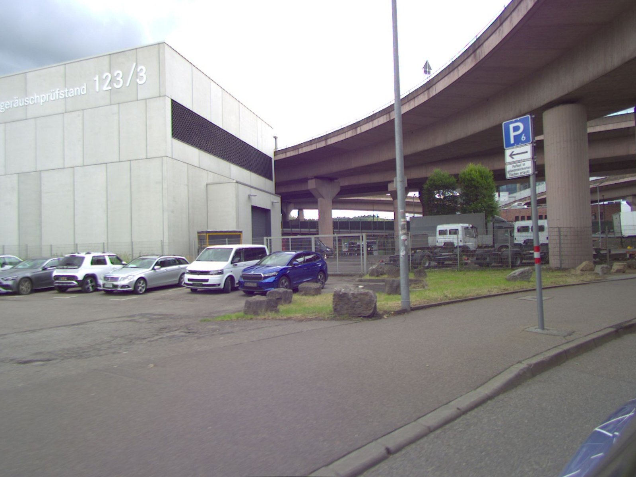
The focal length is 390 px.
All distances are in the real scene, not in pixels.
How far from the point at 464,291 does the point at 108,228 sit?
27.5m

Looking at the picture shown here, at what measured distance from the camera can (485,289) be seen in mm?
10551

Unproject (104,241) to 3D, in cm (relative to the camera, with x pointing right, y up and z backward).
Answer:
(-1641, -21, -2929)

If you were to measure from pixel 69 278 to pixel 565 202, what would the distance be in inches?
957

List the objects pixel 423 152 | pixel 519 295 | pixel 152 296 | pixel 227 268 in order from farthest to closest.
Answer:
pixel 423 152, pixel 227 268, pixel 152 296, pixel 519 295

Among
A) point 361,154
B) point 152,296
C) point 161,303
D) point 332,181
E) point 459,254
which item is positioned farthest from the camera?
point 332,181

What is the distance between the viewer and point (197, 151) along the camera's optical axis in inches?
1271

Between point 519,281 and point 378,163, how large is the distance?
33.9 metres

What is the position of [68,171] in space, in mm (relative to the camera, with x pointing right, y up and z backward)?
(-20016, 5188, -30231)

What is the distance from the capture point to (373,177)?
231 feet

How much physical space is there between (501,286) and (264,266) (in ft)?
25.4

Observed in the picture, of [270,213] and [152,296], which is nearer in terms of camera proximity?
[152,296]

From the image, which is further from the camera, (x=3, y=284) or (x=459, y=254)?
(x=459, y=254)

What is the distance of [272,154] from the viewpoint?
4957 centimetres

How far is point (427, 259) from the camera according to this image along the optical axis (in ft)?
83.0

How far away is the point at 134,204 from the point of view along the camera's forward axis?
28.7 meters

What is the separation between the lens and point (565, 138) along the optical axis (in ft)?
71.9

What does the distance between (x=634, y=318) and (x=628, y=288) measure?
500cm

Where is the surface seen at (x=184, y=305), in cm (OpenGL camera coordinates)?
(-418, -201, -1210)

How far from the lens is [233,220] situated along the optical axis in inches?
1294

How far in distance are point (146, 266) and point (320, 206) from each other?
4047 cm

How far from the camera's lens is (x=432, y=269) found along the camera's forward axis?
22.1 meters

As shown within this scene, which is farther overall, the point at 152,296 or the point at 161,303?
the point at 152,296
